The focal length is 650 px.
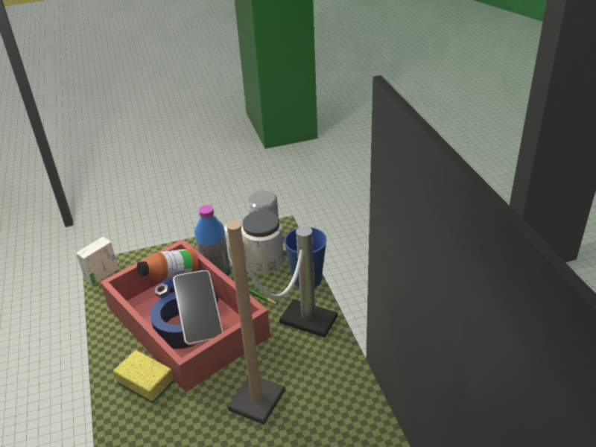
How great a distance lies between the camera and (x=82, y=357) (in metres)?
2.193

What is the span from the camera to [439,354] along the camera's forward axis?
4.730ft

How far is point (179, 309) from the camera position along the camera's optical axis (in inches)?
49.83

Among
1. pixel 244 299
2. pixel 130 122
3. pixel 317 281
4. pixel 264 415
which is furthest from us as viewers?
pixel 130 122

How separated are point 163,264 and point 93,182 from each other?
187.3 centimetres

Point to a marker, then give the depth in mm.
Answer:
(261, 296), 1375 mm

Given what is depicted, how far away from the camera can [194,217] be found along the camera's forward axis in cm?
279.4

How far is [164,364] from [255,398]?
0.643 ft

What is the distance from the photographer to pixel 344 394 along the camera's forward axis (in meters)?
1.177

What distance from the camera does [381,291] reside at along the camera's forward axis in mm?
1748

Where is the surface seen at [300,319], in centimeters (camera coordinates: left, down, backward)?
(-0.5, 19.3, -130.8)

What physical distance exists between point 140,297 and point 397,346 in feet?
2.281

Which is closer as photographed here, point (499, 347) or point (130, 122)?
point (499, 347)

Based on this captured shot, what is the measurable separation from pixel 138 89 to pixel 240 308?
10.069ft

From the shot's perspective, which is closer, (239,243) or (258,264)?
(239,243)

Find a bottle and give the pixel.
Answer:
[212,239]

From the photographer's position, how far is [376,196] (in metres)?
1.617

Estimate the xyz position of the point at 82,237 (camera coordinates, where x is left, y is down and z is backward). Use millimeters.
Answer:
(897, 57, -2718)

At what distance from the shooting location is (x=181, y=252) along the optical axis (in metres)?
1.369
